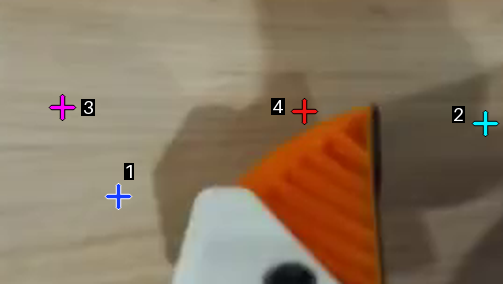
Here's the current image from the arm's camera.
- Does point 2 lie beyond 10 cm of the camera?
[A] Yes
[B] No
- [A] Yes
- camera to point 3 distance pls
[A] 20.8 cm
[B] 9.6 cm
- [A] 20.8 cm
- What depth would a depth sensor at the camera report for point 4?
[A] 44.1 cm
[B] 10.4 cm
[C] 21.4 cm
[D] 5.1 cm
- [C] 21.4 cm
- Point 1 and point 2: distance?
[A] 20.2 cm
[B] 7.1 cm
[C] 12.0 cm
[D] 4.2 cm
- [C] 12.0 cm
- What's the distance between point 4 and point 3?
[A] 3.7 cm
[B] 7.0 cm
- [B] 7.0 cm
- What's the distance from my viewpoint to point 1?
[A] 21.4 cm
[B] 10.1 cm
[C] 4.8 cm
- [A] 21.4 cm
